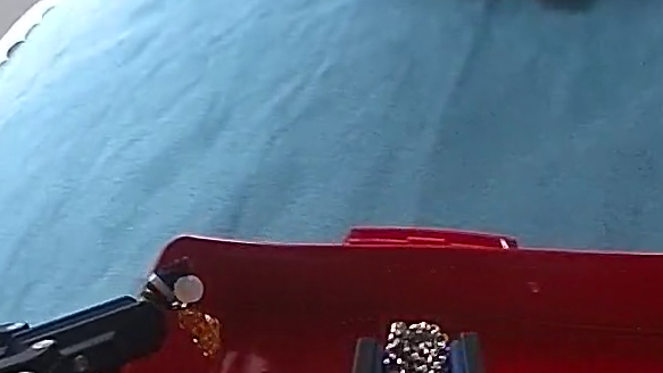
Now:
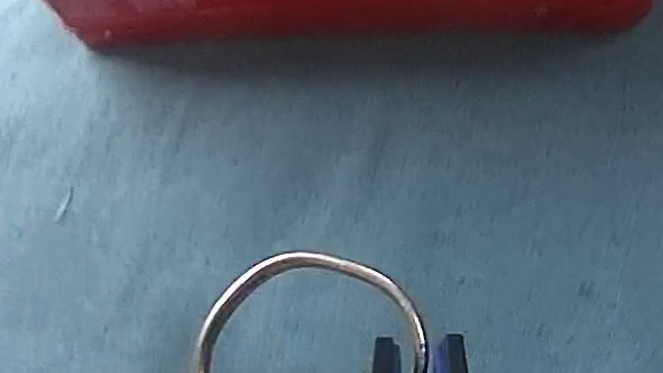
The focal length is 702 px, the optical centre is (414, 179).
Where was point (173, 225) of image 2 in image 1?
out of view
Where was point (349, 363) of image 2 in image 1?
out of view
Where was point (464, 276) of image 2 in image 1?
out of view
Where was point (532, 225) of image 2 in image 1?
out of view
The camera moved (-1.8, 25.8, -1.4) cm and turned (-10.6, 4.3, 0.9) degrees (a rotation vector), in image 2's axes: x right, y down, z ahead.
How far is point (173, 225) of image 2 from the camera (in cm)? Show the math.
In image 1: out of view, so can't triangulate
Depth ≈ 22.2 cm
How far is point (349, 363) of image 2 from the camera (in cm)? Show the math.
In image 1: out of view, so can't triangulate
Depth ≈ 18.2 cm
